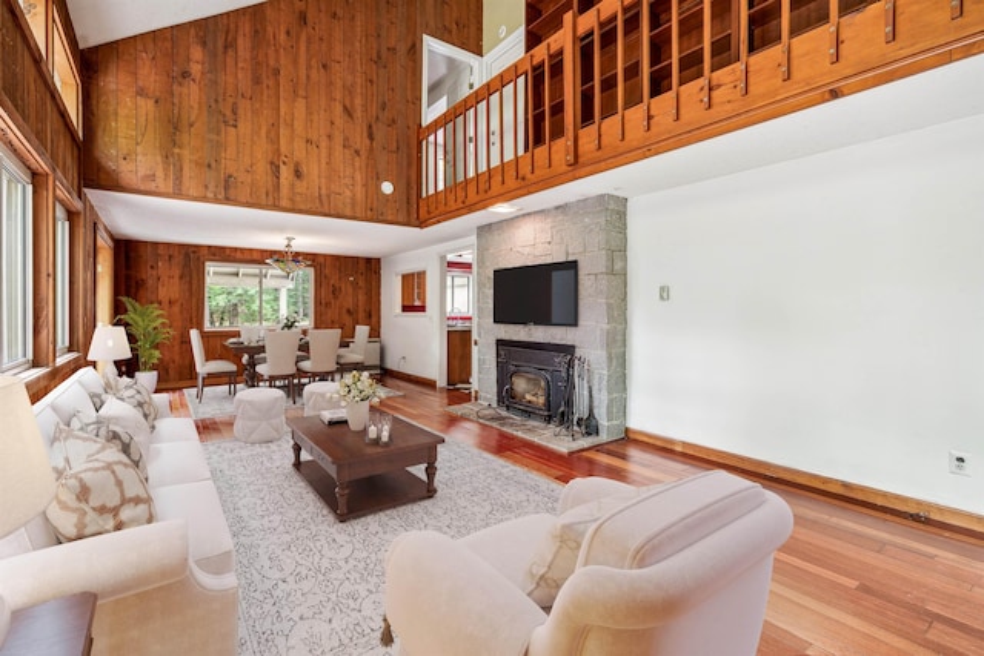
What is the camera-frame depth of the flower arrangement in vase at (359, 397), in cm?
318.6
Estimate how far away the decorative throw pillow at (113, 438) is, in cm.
202.5
